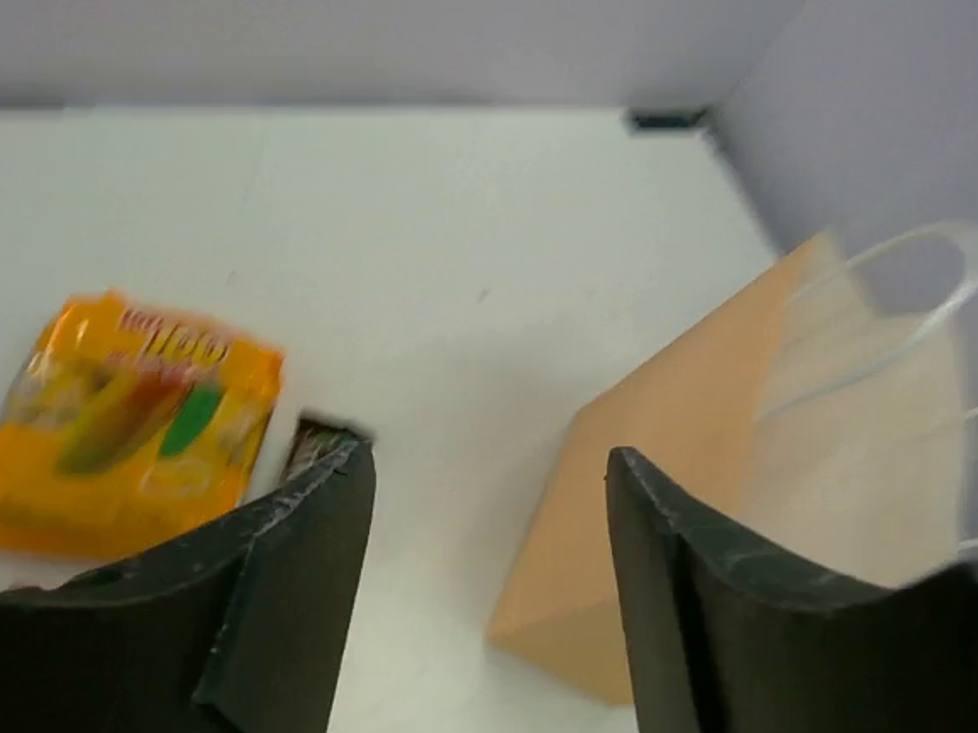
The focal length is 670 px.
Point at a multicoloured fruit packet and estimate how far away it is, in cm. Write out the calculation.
Position in the image: (126, 442)
Edge pixels: (86, 556), (170, 310)
Span in the image = sqrt((170 - 86)^2 + (556 - 310)^2) = 260 px
Real span ≈ 16.2 cm
Depth = focal length * real span / span in the image = 670 * 16.2 / 260 = 41.7 cm
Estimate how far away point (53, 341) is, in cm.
40.7
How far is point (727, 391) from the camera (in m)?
0.328
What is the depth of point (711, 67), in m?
0.792
